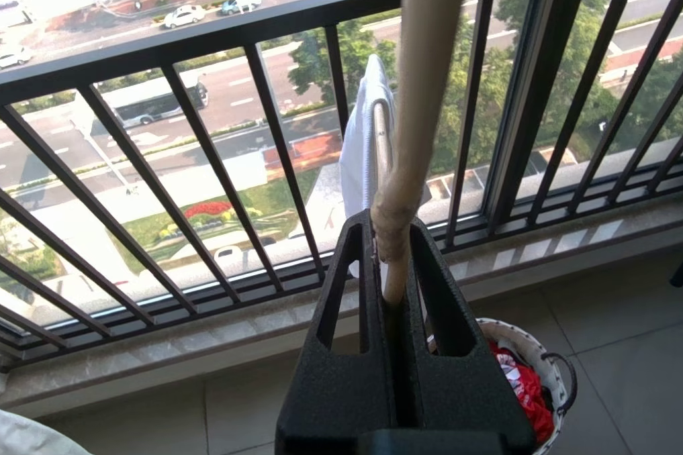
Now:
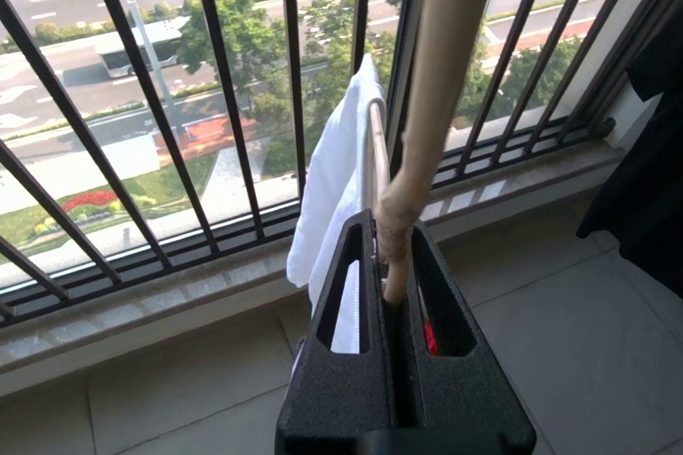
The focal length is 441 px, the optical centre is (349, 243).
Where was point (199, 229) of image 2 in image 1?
[309, 256]
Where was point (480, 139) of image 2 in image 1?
[597, 175]
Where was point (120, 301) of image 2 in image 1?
[237, 318]
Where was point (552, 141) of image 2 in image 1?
[681, 180]
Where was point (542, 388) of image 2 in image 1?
[660, 451]
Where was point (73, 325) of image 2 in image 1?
[198, 336]
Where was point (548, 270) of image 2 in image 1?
[671, 319]
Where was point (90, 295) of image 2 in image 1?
[214, 311]
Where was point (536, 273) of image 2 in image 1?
[657, 321]
